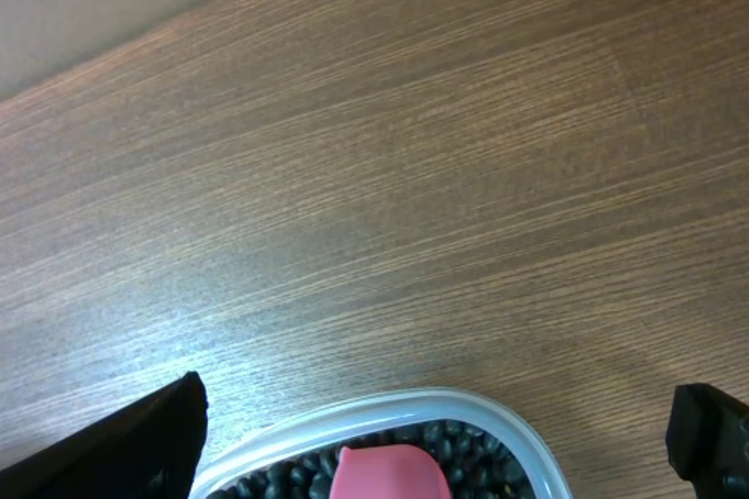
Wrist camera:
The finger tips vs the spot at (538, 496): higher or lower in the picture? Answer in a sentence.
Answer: The finger tips are higher in the picture.
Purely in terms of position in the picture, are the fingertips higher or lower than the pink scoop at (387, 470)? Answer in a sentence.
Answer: In the picture, the fingertips appear higher than the pink scoop at (387, 470).
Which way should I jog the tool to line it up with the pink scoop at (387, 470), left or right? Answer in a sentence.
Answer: In this image, the pink scoop at (387, 470) sits on the gripper's left.
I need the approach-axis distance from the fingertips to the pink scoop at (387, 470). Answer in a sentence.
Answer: Along where the gripper points, the separation between its tips and the pink scoop at (387, 470) is 5.7 cm.
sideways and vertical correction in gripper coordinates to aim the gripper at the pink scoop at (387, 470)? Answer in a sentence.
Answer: In the gripper's own frame, pointing the fingers straight at the pink scoop at (387, 470) calls for a shift of 2.2 cm to the left and 9.0 cm down.
